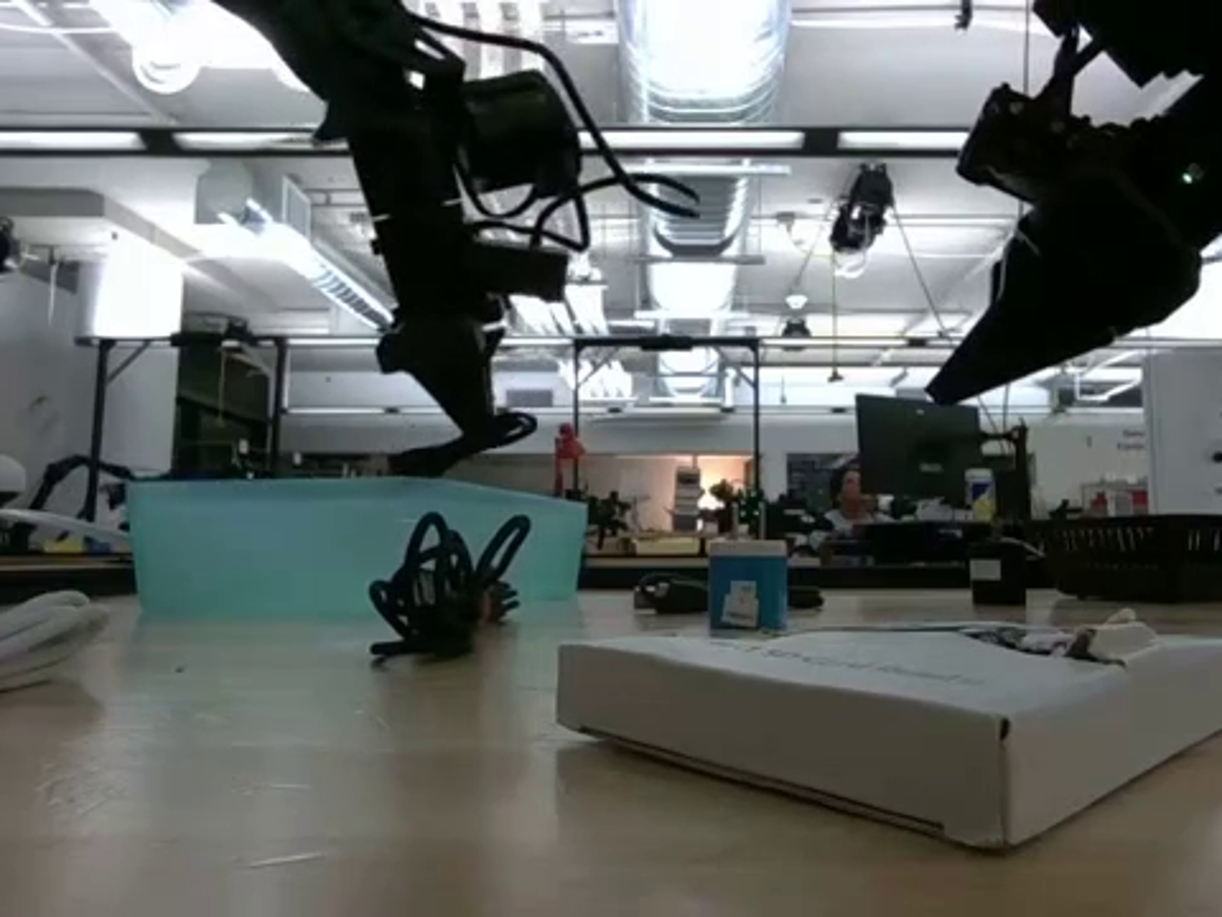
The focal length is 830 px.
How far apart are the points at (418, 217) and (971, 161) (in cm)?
30.9
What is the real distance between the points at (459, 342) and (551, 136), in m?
0.157
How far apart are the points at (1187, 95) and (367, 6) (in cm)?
42.3
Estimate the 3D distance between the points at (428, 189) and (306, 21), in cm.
10.8
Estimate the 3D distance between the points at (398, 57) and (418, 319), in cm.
15.4
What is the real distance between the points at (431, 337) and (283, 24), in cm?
19.8
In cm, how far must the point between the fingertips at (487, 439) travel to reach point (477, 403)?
3.2
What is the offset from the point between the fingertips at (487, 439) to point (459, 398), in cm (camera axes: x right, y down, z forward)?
-1.2, -2.6, -2.6
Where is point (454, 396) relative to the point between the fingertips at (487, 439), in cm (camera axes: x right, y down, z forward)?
-1.5, -2.8, -2.7
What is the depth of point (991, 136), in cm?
36.1
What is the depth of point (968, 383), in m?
0.372
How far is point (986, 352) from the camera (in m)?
0.366
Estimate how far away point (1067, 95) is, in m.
0.336
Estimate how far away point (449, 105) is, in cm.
52.3
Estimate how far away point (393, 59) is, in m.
0.474
